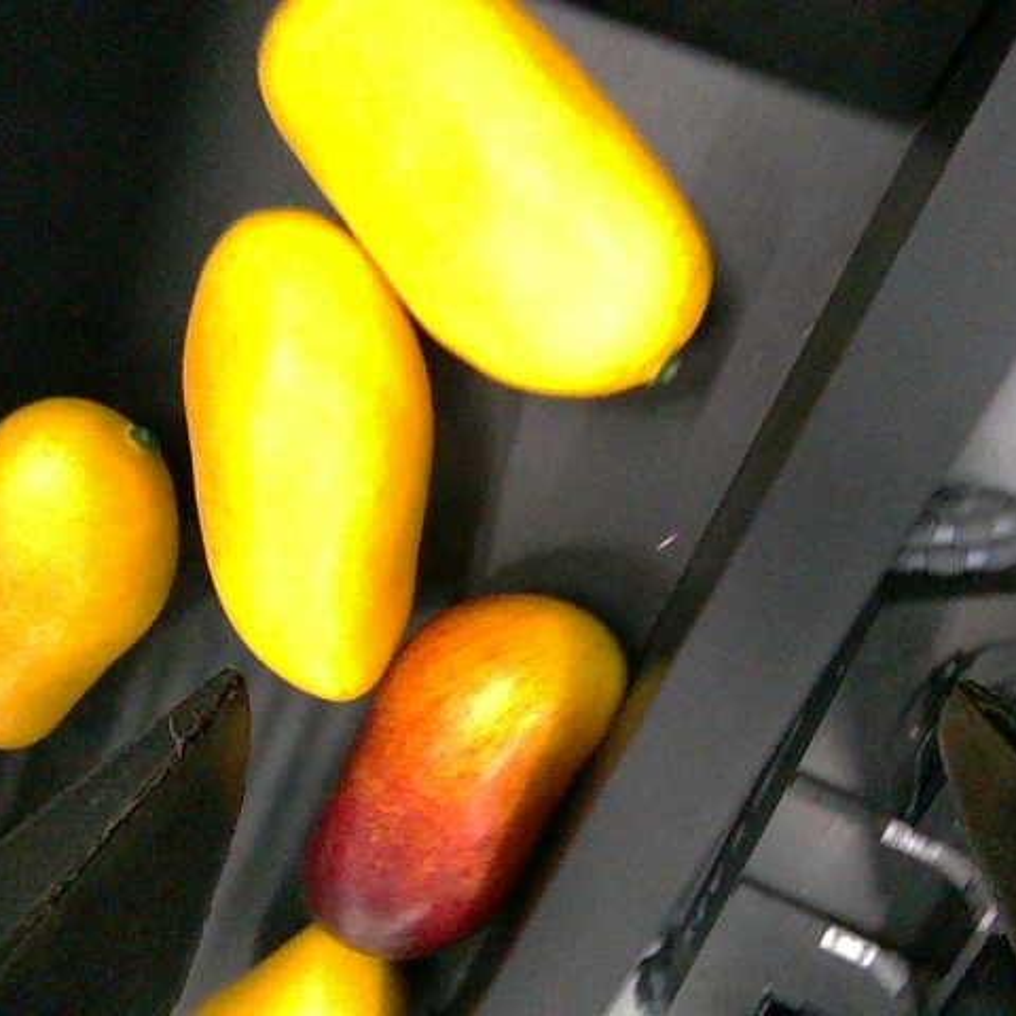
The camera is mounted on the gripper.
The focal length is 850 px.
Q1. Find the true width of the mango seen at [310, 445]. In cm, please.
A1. 6.0 centimetres

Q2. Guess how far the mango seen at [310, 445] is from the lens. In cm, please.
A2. 19.3 centimetres

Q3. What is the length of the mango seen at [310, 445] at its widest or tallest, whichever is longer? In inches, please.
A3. 4.7 inches

